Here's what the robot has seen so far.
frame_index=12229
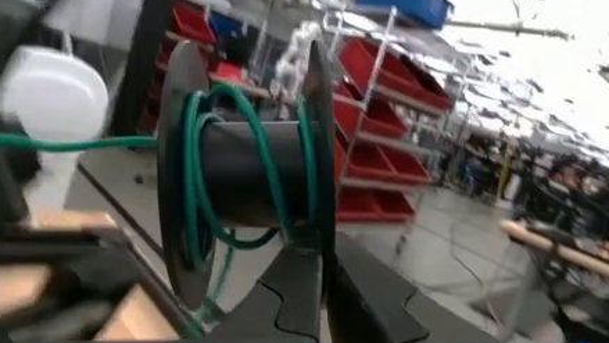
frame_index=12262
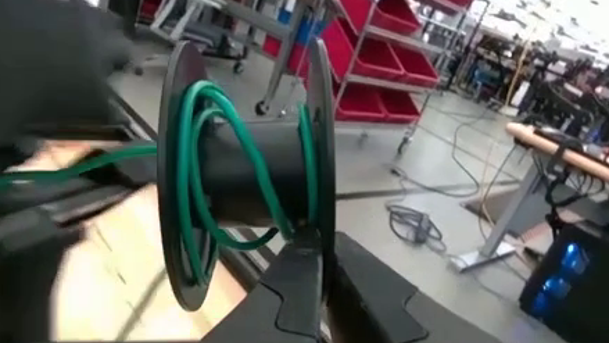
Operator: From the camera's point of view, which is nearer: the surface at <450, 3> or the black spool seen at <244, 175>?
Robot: Going with the black spool seen at <244, 175>.
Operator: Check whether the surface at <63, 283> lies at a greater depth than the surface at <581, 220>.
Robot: no
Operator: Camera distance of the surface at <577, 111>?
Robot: Somewhere near 7 ft.
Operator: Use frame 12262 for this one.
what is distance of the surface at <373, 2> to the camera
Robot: Roughly 9 ft.
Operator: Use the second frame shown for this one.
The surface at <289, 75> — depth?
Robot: I'd estimate 12 ft.
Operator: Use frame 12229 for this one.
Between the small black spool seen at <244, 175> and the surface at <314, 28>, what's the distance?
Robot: Straight line: 12 ft.
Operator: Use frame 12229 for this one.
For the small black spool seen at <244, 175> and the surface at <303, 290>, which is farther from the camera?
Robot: The small black spool seen at <244, 175>, by depth.
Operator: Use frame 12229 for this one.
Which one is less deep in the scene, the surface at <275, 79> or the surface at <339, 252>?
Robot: the surface at <339, 252>
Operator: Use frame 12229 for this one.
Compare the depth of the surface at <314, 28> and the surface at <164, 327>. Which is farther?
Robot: The more distant is the surface at <314, 28>.
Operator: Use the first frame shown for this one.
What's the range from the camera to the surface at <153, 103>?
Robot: Approximately 15 ft.
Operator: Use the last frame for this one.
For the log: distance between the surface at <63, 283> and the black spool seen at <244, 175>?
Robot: Roughly 1 ft in a straight line.
